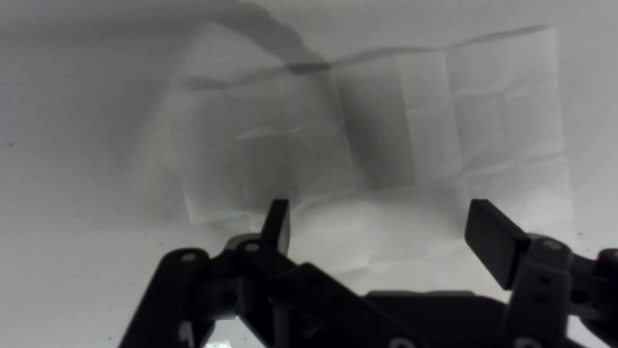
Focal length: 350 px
Estimate depth: point (339, 253).
[A] 6.5 in
[B] 3.2 in
-> [A]
What distance is there between point (339, 253) and point (265, 150)?
[A] 0.6 in
[B] 2.3 in
[C] 1.2 in
[D] 4.5 in
-> [B]
At what distance from the camera does point (358, 219) appear?
[A] 6.4 in
[B] 11.1 in
[C] 19.0 in
-> [A]
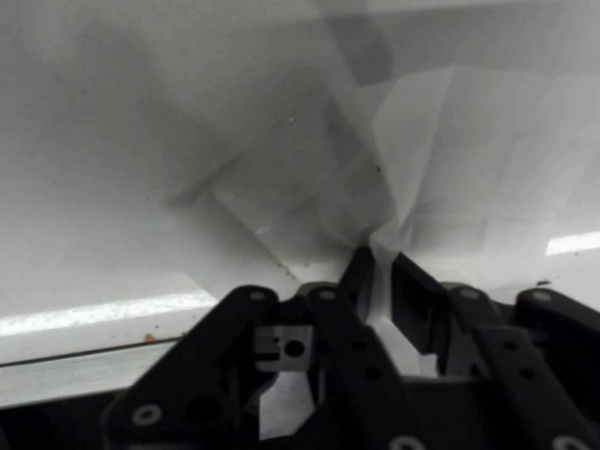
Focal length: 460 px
Estimate depth: point (197, 19).
[A] 2.8 in
[B] 5.2 in
-> [B]
What distance is there between point (235, 189) and point (567, 67)?
[A] 2.8 in
[B] 4.6 in
-> [B]
At what distance from the camera does point (359, 392) appear?
[A] 6.7 in
[B] 1.5 in
[C] 3.2 in
-> [C]
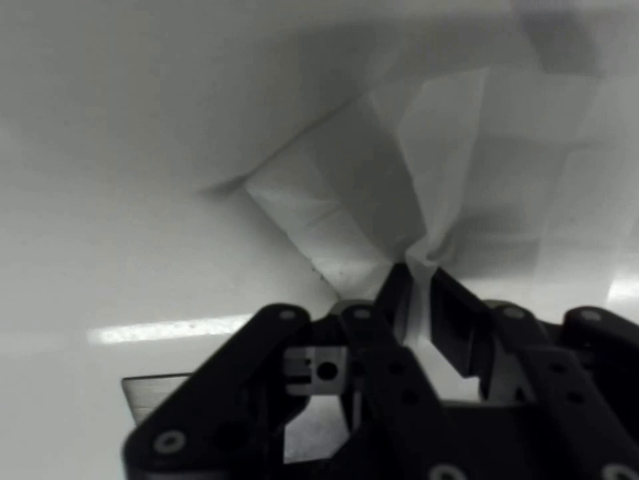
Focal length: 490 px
Estimate depth: point (339, 42).
[A] 49.0 in
[B] 23.9 in
[C] 11.7 in
[D] 5.7 in
-> [D]
What distance is there between point (564, 113) and point (76, 276)?
[A] 14.0 in
[B] 7.0 in
-> [B]
At what distance from the camera does point (293, 65) appear?
[A] 3.9 in
[B] 13.2 in
[C] 5.9 in
[D] 8.8 in
-> [C]
